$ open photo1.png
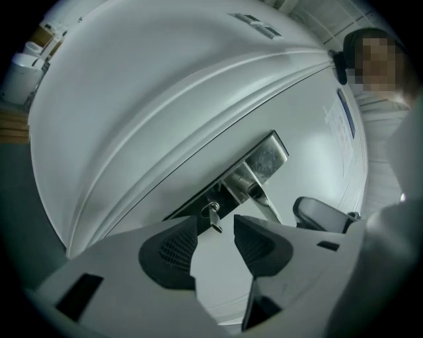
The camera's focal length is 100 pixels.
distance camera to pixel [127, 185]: 15 centimetres
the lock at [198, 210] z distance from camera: 17 centimetres
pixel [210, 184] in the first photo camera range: 18 centimetres
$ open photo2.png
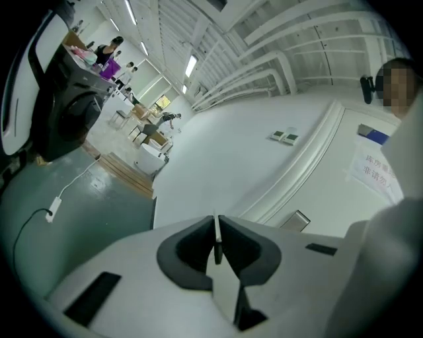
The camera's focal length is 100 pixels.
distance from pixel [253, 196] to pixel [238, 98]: 237 centimetres
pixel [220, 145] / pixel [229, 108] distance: 130 centimetres
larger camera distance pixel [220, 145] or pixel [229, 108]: pixel [229, 108]
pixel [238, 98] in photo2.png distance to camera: 201 centimetres
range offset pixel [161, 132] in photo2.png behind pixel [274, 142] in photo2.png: 239 centimetres
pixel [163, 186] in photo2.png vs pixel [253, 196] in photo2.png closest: pixel [253, 196] in photo2.png
